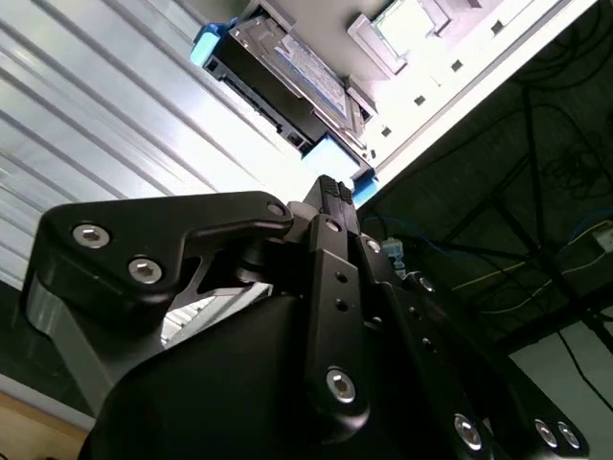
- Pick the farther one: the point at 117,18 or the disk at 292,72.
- The point at 117,18
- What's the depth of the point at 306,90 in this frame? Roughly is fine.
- About 0.20 m
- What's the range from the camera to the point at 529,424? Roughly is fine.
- About 0.08 m
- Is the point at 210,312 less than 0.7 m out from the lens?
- Yes
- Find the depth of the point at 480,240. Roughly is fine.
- About 1.34 m
